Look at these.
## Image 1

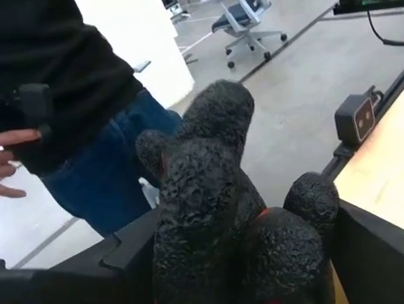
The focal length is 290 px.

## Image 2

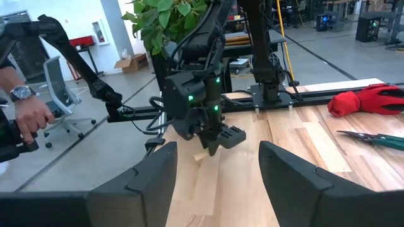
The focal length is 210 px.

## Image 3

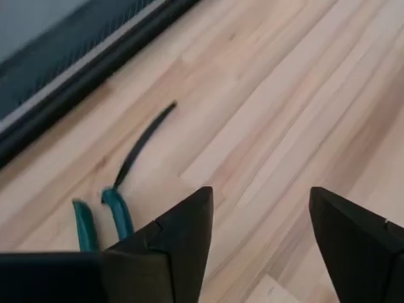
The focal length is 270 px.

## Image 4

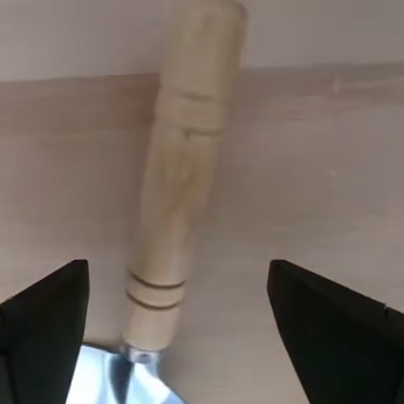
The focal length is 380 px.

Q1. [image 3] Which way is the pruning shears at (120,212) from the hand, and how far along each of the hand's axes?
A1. Should be 4.4 inches left, 2.8 inches down and 4.2 inches forward.

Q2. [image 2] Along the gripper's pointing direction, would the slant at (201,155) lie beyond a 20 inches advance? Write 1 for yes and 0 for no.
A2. 0

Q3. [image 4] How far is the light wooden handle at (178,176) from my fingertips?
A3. approx 1.3 inches

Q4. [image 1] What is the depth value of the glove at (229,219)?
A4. About 2.7 inches from the camera.

